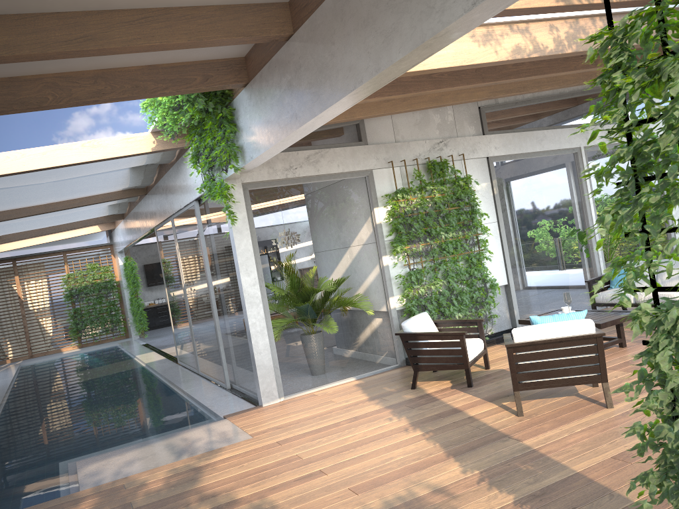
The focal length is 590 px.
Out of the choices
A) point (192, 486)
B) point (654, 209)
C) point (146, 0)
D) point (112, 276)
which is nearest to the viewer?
point (654, 209)

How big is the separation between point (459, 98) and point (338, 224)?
2.37m

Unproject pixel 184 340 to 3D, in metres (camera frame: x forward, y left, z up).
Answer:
(10.69, 2.81, -1.56)

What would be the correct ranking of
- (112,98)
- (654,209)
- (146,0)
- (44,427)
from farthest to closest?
(44,427) → (112,98) → (146,0) → (654,209)

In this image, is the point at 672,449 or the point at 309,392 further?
the point at 309,392

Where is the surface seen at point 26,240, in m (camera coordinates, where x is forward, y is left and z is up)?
(16.71, 8.90, 0.39)

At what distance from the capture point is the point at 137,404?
8.71 metres

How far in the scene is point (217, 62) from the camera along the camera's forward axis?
5575mm

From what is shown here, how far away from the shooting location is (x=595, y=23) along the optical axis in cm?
659

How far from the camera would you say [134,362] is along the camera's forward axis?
1342cm

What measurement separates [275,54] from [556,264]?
6.04 metres

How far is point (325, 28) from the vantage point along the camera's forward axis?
4116 millimetres

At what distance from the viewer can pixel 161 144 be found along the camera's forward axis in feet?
25.9

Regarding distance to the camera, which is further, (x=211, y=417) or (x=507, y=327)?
(x=507, y=327)

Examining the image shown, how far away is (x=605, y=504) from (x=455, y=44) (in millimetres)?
4201

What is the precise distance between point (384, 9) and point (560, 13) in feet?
12.2

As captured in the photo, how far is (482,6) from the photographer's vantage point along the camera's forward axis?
2.79 meters

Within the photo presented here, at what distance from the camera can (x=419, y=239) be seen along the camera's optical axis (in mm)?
7913

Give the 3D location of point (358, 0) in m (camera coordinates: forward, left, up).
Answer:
(3.69, -0.12, 1.59)

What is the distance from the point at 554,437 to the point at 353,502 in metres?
1.66

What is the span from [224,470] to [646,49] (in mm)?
4363

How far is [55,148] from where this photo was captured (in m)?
7.31

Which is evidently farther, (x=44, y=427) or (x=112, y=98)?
(x=44, y=427)
